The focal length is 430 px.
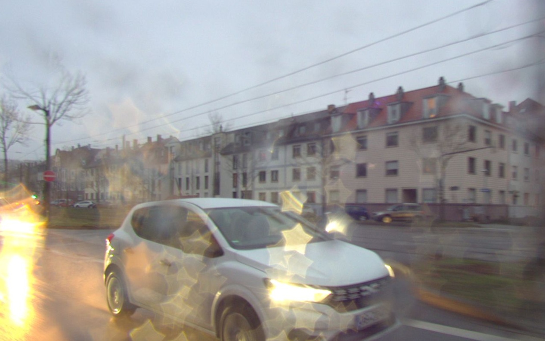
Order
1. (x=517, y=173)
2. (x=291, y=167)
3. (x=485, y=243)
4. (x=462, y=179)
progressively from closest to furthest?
(x=485, y=243) → (x=462, y=179) → (x=517, y=173) → (x=291, y=167)

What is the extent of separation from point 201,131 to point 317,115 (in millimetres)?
30786

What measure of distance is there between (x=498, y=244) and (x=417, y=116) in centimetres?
3230

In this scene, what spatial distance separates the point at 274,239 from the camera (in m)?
5.17

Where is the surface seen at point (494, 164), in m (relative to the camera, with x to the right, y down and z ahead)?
(23.50, -0.68, 43.36)

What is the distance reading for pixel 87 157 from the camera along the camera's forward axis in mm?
25424

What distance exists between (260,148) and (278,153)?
386cm

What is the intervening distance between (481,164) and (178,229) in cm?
4267

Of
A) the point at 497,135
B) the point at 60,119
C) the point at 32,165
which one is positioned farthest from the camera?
the point at 497,135

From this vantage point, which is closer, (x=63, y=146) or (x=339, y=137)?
(x=63, y=146)

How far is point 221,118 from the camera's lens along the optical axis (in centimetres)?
3457

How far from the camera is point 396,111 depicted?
45.6 m

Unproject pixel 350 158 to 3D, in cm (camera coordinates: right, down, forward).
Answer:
(916, -136, 4994)

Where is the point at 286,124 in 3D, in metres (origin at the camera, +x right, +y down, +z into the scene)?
(2.28, -6.72, 65.84)

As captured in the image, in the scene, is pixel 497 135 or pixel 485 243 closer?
pixel 485 243

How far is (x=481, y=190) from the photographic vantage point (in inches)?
1623

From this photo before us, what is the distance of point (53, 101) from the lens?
88.8 ft

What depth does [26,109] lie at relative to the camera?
24213mm

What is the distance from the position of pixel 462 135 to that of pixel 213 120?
23.0 meters

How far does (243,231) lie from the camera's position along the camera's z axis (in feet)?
16.8

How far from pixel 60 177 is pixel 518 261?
23.4 meters

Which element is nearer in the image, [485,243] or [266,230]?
[266,230]

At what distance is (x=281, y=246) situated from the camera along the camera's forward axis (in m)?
4.77
